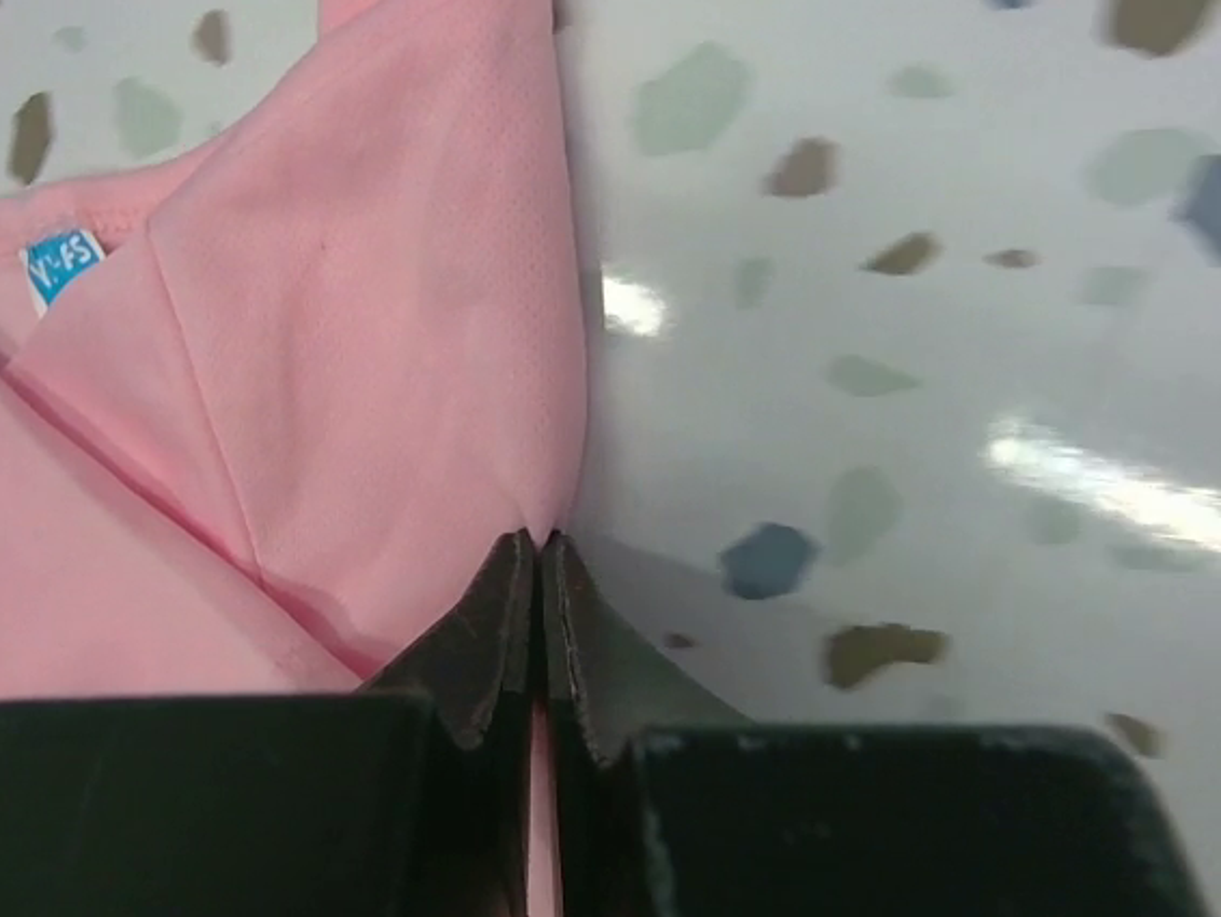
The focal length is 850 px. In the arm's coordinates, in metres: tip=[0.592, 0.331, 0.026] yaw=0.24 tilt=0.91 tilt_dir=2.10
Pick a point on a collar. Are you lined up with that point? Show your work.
Collar: pixel (527, 441)
Spot straight below the gripper: (540, 555)
Error right in the picture ~ 0.000 m
Error up in the picture ~ 0.020 m
Picture right, in the arm's axes = (cos(yaw), sin(yaw)) = (cos(0.24), sin(0.24)) = (0.971, 0.238)
Picture up, in the arm's axes = (-sin(yaw), cos(yaw)) = (-0.238, 0.971)
Move = error right * picture right + error up * picture up = 0.000 * (0.971, 0.238) + 0.020 * (-0.238, 0.971) = (-0.005, 0.019) m
New position = tip + move = (0.592, 0.331) + (-0.005, 0.019) = (0.587, 0.350) m
Distance to move = sqrt((-0.005)**2 + 0.019**2) = 0.01965 m
Lined up (within 0.02 m)? 0.01965 < 0.02, so yes
